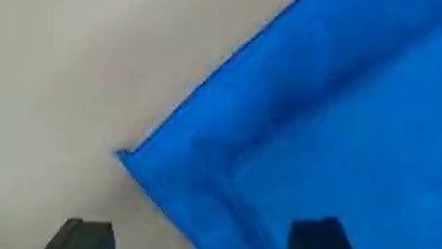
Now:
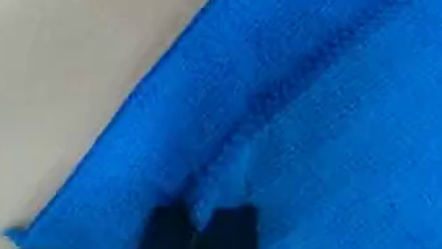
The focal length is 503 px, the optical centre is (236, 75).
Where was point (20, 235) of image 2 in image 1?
[126, 155]
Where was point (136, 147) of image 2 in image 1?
[227, 99]
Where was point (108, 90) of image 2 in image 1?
[211, 53]
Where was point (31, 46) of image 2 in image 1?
[158, 12]
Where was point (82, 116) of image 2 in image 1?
[188, 70]
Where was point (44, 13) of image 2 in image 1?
out of view
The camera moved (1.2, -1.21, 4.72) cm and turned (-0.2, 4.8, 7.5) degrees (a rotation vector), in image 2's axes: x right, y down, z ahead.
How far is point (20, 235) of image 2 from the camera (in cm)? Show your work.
Same point in image 1: (126, 155)
Lens distortion: small
Corrected for the turn = (126, 155) rotated by (0.2, -4.8, -7.5) degrees = (93, 172)
Disparity in x = 93 - 20 = 73 px
Pixels from centre = 93 - 236 = -143 px
Depth = (focal length * move right - pixels from centre * move ahead) / disparity = (503 * 1.2 - (-143) * 4.72) / 73 = (603.6 - (-674.96)) / 73 = 1278.56 / 73 = 17.5 cm
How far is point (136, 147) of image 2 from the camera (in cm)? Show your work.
Same point in image 1: (227, 99)
Lens distortion: small
Corrected for the turn = (227, 99) rotated by (0.2, -4.8, -7.5) degrees = (188, 101)
Disparity in x = 188 - 136 = 52 px
Pixels from centre = 188 - 236 = -48 px
Depth = (focal length * move right - pixels from centre * move ahead) / disparity = (503 * 1.2 - (-48) * 4.72) / 52 = (603.6 - (-226.56)) / 52 = 830.16 / 52 = 16.0 cm
